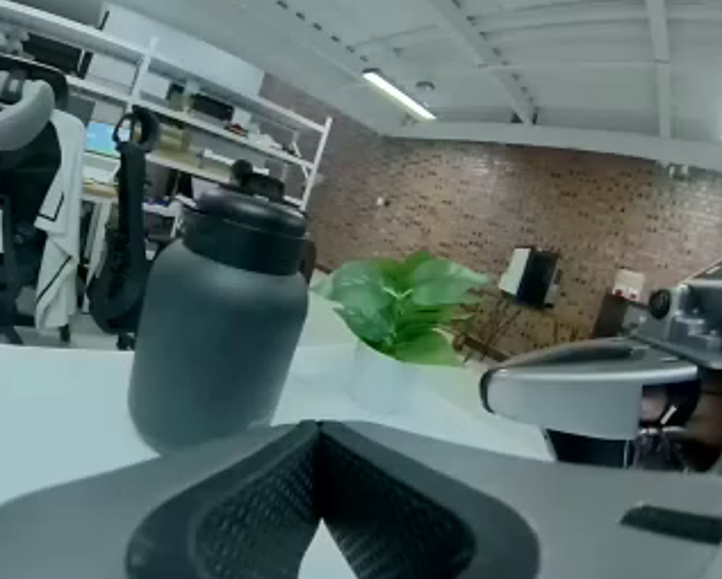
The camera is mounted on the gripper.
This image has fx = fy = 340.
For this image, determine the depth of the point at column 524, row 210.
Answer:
367.1 cm
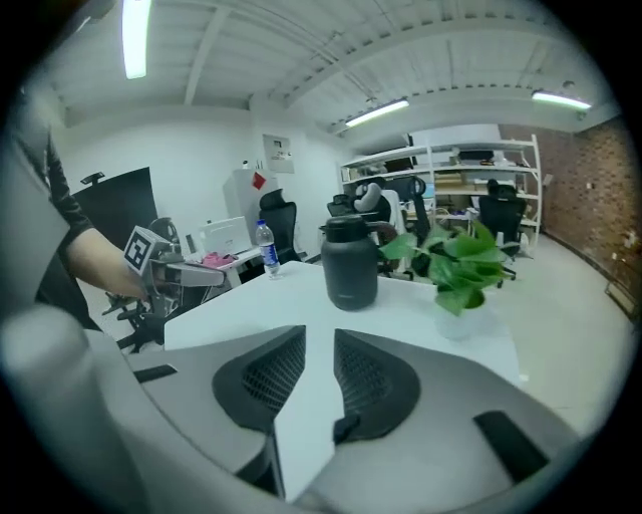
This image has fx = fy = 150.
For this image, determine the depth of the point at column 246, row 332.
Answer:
31.7 cm
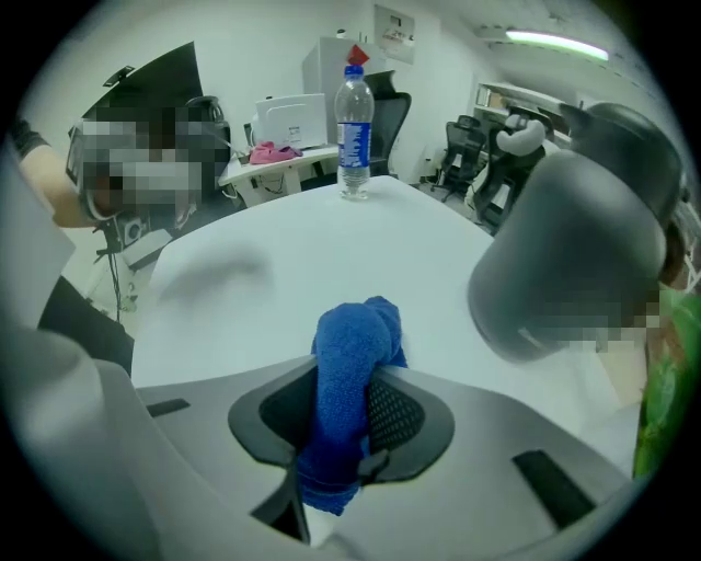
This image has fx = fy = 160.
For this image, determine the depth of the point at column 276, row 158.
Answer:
55.0 cm
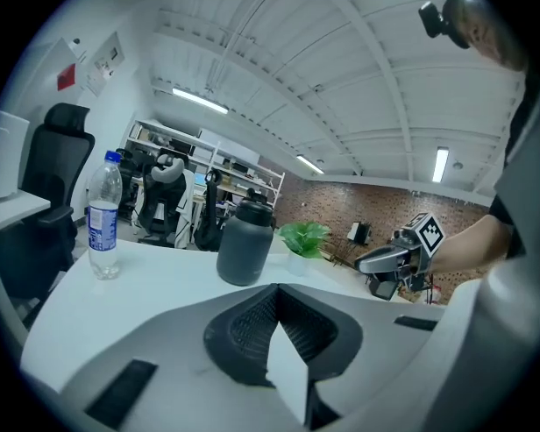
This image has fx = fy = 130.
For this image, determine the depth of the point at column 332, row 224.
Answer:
386.8 cm
